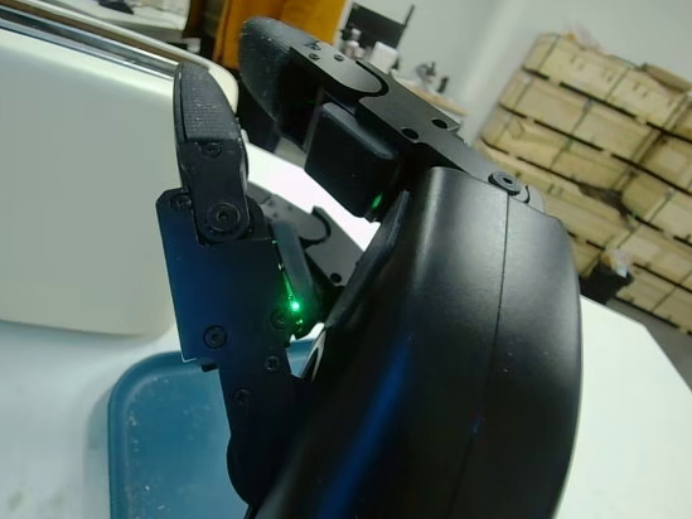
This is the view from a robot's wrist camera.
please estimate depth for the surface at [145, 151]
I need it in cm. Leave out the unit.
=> 17.1
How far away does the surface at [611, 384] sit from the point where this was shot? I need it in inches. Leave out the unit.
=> 18.0
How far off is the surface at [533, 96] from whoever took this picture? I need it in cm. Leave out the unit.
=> 298.1
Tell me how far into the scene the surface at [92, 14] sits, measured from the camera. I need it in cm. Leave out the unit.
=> 99.2
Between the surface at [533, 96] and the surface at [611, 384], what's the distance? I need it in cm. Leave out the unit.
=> 308.2
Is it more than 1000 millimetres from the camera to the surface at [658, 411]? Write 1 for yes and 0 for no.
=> 0
